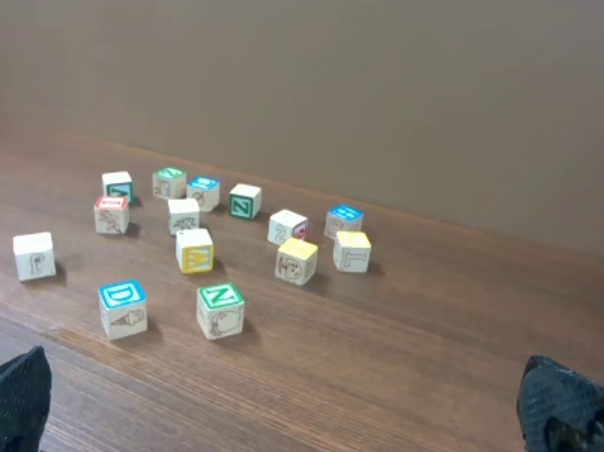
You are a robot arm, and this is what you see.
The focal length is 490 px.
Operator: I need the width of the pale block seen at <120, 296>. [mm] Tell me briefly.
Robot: About 32 mm.
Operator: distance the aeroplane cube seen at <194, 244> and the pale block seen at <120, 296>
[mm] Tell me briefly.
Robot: I'd say 97 mm.
